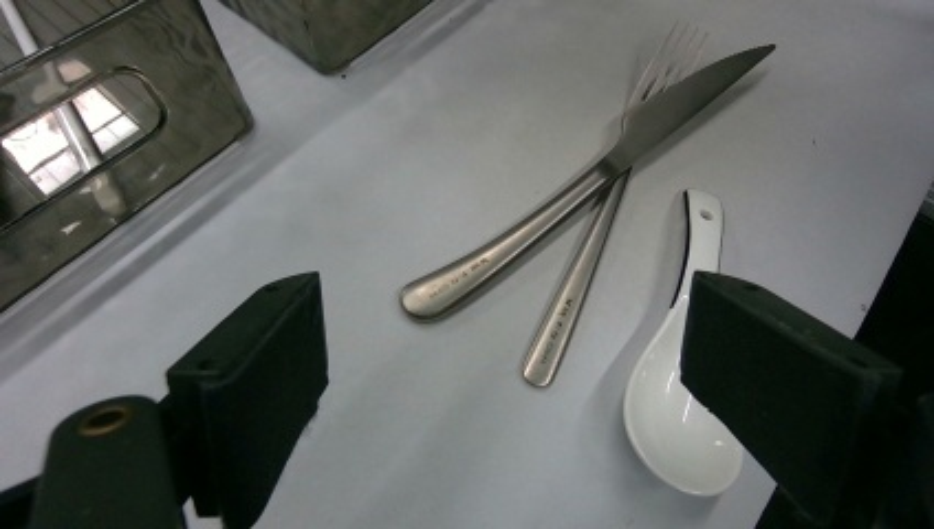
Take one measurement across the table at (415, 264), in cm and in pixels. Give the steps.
True size: about 35.4 cm
Edges: (73, 264), (888, 264)
Apparent size = 888 - 73 = 815 px
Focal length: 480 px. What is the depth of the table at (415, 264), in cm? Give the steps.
Distance = focal length * true size / apparent size = 480 * 35.4 / 815 = 20.8 cm
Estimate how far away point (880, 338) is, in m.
0.25
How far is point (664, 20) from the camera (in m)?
0.28
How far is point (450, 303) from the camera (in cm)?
19.6
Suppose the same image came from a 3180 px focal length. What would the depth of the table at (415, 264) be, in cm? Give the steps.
Distance = focal length * true size / apparent size = 3180 * 35.4 / 815 = 138.1 cm
